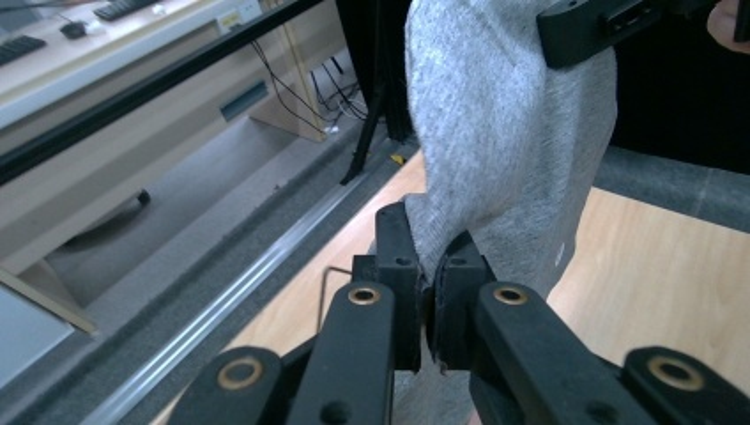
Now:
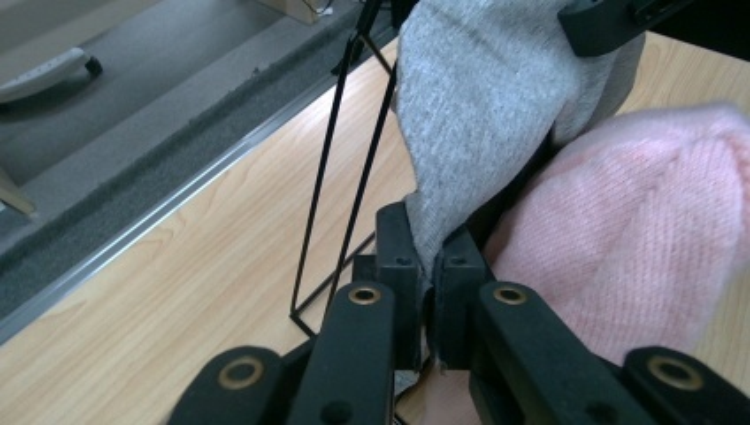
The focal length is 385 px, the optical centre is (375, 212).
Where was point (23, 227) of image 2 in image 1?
[87, 345]
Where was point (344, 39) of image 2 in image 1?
[349, 153]
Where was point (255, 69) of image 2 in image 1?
[276, 186]
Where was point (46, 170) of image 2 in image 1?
[105, 292]
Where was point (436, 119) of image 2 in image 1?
moved
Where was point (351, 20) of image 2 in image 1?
[354, 135]
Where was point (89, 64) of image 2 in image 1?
[140, 196]
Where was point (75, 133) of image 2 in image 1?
[128, 256]
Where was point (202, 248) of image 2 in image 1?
hidden
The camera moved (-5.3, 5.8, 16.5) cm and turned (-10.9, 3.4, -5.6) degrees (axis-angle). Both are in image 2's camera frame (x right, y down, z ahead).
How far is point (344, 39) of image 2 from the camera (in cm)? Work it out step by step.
Match in image 1: (349, 153)
Lens distortion: small
With the camera's turn undone = (349, 153) rotated by (10.9, -3.4, 5.6) degrees = (334, 71)
Shift in y = 71 - 39 = 32 px
Pixels from centre = 71 - 212 = -141 px
Depth = (focal length * move down - pixels from centre * move ahead) / shift = (385 * 5.8 - (-141) * 16.5) / 32 = (2233 - (-2326.5)) / 32 = 4559.5 / 32 = 142.5 cm
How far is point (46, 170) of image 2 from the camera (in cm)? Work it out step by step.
Match in image 1: (105, 292)
Lens distortion: small
With the camera's turn undone = (105, 292) rotated by (10.9, -3.4, 5.6) degrees = (71, 191)
Shift in x = 71 - 46 = 25 px
Pixels from centre = 71 - 375 = -304 px
Depth = (focal length * move right - pixels from centre * move ahead) / shift = (385 * (-5.3) - (-304) * 16.5) / 25 = (-2040.5 - (-5016)) / 25 = 2975.5 / 25 = 119.0 cm
